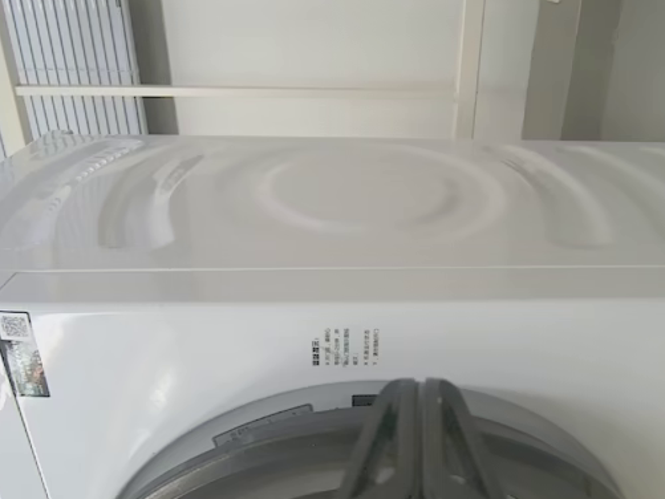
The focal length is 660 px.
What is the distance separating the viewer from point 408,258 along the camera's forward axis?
1.612 ft

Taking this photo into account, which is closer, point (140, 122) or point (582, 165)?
point (582, 165)

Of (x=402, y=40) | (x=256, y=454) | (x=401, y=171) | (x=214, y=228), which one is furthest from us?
(x=402, y=40)

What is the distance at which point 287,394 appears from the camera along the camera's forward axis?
0.46m

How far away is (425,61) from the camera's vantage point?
1.33 m

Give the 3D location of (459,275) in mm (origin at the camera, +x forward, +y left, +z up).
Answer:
(463, -90, -18)

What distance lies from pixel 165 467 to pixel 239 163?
378 millimetres

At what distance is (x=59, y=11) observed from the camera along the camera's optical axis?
1343 millimetres

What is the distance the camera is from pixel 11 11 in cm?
133.0

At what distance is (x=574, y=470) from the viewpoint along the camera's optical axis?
0.42 metres

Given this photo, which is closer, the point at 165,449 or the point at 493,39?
the point at 165,449

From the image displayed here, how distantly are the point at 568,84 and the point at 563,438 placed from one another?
34.50 inches

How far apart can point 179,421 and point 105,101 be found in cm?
106.2

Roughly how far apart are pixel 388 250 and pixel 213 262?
131 mm

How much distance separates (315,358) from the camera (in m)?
0.45

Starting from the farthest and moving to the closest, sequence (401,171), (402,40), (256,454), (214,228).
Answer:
(402,40) > (401,171) > (214,228) > (256,454)

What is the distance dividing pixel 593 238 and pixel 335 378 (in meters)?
0.24

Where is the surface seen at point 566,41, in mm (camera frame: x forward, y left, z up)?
(1166, -406, 361)

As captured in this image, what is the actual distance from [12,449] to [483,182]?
1.599ft

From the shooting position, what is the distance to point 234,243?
52.4cm

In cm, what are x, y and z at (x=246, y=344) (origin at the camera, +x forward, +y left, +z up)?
(44.7, 5.9, -6.5)

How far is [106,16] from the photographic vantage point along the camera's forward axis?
134.5 cm

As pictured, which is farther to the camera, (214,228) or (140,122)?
(140,122)
